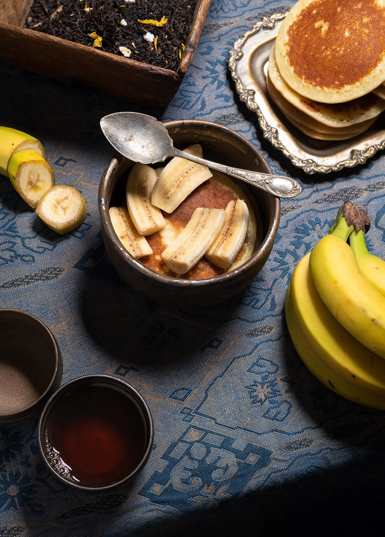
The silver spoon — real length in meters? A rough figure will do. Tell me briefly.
Approximately 0.14 m.
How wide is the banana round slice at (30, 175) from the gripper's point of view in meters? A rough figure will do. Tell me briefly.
Around 0.03 m across.
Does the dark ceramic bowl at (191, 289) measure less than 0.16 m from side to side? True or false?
true
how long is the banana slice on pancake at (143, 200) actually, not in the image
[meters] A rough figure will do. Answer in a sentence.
It measures roughly 0.05 m.
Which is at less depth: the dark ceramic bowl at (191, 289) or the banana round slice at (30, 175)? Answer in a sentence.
The dark ceramic bowl is in front.
